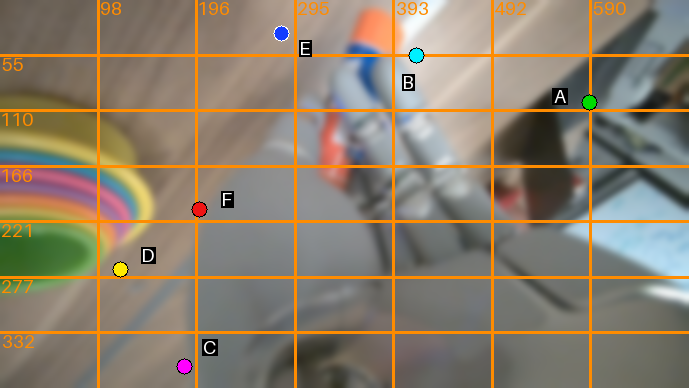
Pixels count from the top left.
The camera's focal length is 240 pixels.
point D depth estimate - 23.4 centimetres
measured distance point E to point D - 25.4 centimetres
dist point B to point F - 23.9 centimetres
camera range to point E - 15.6 centimetres
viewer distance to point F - 22.7 centimetres
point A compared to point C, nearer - Point C
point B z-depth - 21.4 centimetres
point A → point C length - 108.6 centimetres
